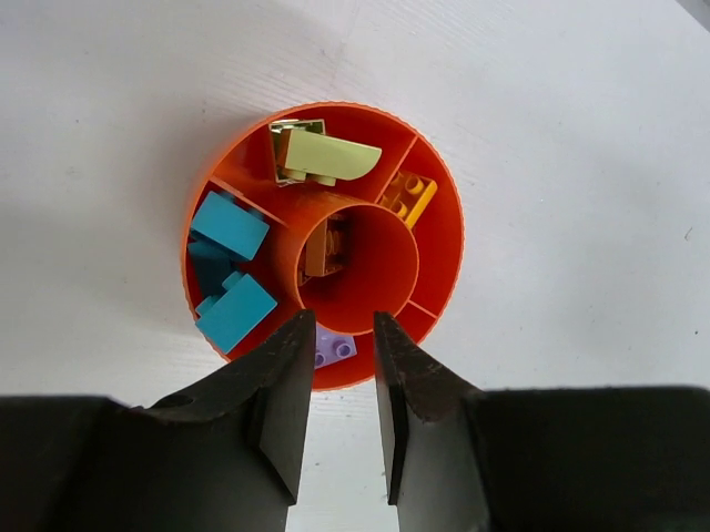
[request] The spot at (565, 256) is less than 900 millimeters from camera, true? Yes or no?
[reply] yes
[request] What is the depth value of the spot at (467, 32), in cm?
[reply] 31.7
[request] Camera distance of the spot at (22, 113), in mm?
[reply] 228
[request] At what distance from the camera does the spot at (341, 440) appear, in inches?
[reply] 14.6
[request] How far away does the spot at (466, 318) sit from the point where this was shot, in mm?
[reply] 391
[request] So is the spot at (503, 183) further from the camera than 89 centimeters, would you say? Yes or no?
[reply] no
